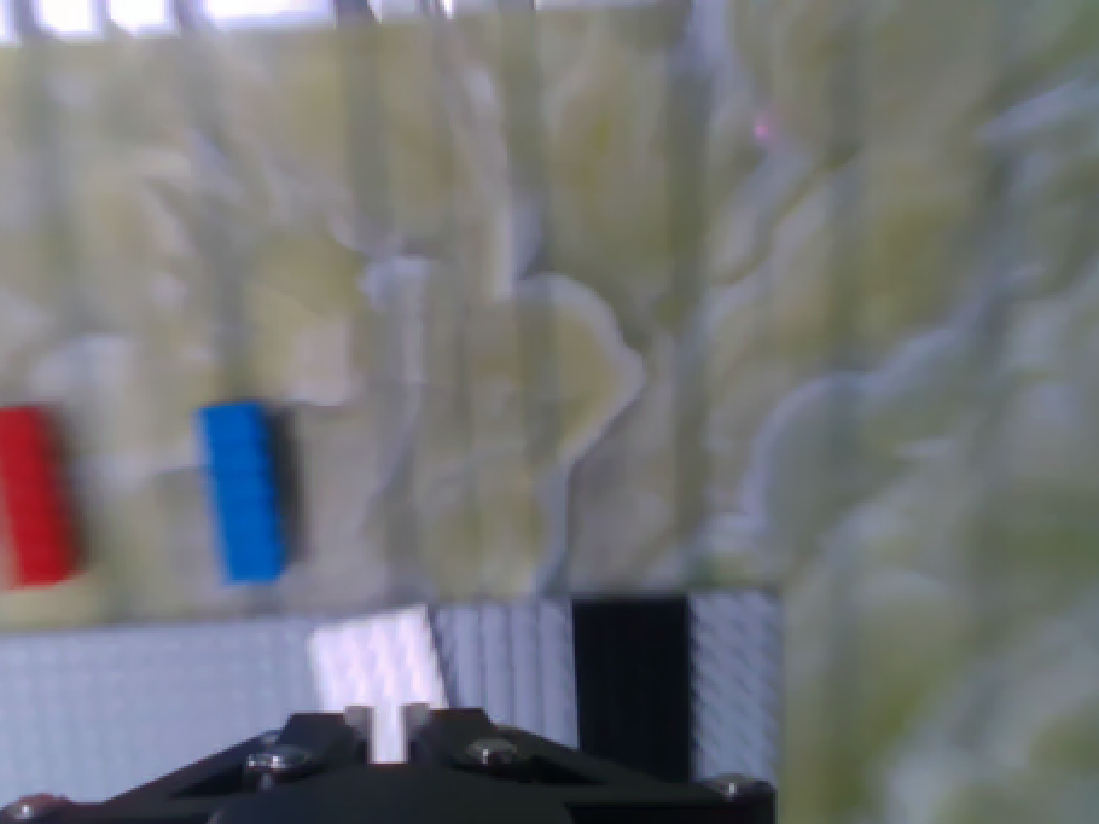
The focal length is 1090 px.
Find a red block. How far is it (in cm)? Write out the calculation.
Location: (10, 431)
Edge pixels: (11, 409), (42, 585)
Apparent span = √((42 − 11)² + (585 − 409)²) = 179 px
True span ≈ 5.4 cm
Depth = focal length × true span ÷ apparent span = 1090 × 5.4 ÷ 179 = 32.9 cm
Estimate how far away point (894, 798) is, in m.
0.354
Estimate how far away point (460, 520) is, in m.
0.341
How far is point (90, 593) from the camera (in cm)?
33.9
